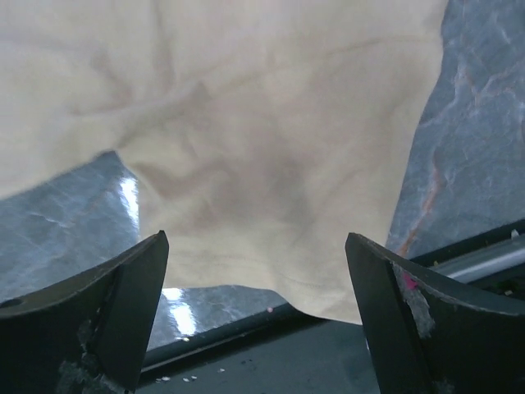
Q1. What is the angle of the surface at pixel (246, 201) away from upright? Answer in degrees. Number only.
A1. 88

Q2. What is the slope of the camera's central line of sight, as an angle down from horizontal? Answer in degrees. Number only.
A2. 81

